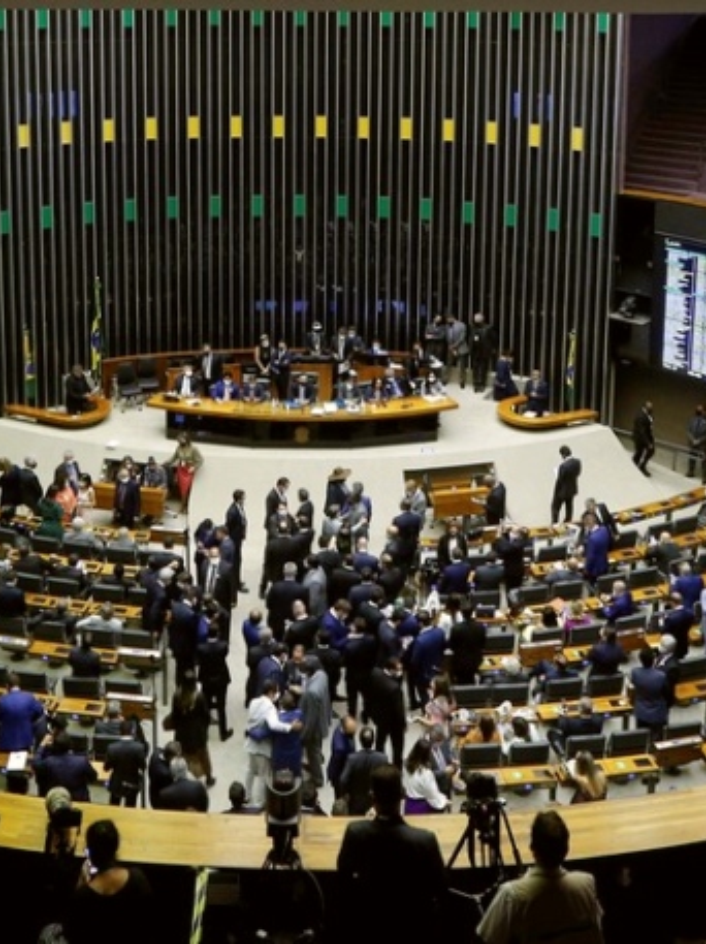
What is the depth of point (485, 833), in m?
6.547
